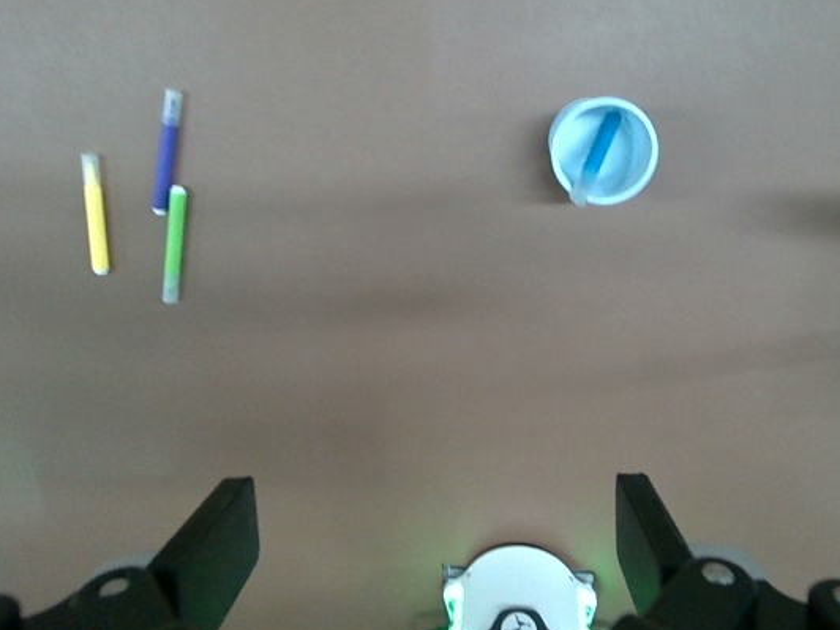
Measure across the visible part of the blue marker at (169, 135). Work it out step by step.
True size ≈ 13.1 cm
Edge pixels: (159, 214), (175, 90)
Size in the image = √((175 - 159)² + (214 - 90)²) = 125 px
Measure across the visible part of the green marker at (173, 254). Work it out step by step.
True size ≈ 13.2 cm
Edge pixels: (169, 302), (179, 187)
Size in the image = √((179 - 169)² + (302 - 187)²) = 115 px
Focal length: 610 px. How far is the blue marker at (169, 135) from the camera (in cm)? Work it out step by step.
Depth = focal length · true size / size in the image = 610 · 13.1 / 125 = 63.9 cm
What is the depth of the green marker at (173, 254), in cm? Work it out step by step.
Depth = focal length · true size / size in the image = 610 · 13.2 / 115 = 70.0 cm
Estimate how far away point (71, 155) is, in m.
0.655
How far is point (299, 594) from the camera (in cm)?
78.8
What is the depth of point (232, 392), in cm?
71.7
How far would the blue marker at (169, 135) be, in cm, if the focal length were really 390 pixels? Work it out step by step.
Depth = focal length · true size / size in the image = 390 · 13.1 / 125 = 40.9 cm
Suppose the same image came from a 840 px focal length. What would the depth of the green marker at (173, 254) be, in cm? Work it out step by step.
Depth = focal length · true size / size in the image = 840 · 13.2 / 115 = 96.4 cm
